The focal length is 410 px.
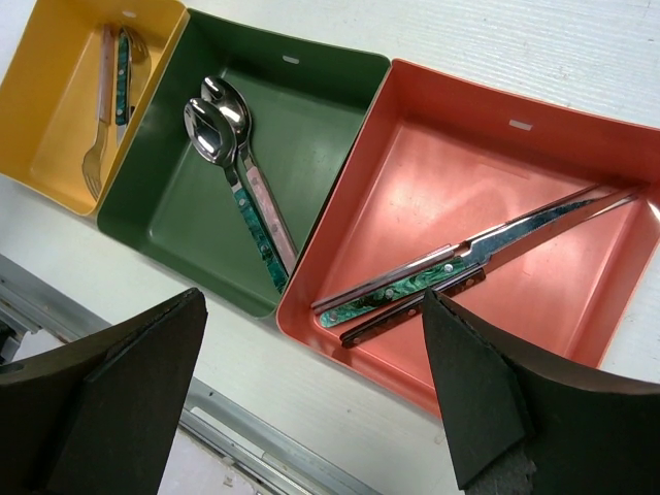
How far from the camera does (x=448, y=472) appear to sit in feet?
0.911

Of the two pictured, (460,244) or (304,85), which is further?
(304,85)

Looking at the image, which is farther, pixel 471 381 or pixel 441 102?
pixel 441 102

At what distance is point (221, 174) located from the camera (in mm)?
371

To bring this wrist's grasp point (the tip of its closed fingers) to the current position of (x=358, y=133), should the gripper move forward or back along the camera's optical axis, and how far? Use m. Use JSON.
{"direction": "forward", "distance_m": 0.123}

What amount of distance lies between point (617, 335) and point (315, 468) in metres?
0.233

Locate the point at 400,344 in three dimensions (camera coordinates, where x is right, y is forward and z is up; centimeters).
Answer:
(5.2, 29.8, -6.7)

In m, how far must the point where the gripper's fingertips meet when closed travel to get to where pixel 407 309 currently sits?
0.159

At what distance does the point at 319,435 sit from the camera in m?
0.308

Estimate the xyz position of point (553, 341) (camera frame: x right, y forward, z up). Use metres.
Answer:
(0.150, 0.269, -0.059)

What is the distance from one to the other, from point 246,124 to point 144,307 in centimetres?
19.2

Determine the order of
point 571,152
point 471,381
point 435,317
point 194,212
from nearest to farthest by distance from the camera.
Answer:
point 471,381, point 435,317, point 571,152, point 194,212

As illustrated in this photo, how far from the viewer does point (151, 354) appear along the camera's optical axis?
0.105 m

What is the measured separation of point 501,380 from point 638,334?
0.790 ft

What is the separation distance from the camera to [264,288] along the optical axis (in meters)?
0.339

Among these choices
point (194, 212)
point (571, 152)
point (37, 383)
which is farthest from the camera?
point (194, 212)

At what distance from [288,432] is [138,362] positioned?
0.246 metres

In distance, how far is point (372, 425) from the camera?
29.8cm

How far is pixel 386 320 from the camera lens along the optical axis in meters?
0.295

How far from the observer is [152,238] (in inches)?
14.98

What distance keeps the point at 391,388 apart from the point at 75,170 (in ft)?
1.285

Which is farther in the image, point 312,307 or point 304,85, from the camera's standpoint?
point 304,85

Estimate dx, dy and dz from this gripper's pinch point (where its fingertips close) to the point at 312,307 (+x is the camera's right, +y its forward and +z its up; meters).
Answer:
(-0.007, 0.163, -0.025)

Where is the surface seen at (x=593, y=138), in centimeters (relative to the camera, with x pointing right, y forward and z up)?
(16.0, 24.2, 7.0)

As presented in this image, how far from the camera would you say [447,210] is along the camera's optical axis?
1.000ft

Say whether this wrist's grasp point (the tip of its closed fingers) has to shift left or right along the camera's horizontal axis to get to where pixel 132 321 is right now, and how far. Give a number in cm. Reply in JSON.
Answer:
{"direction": "left", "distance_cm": 4.7}

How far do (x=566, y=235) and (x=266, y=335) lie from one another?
0.237 meters
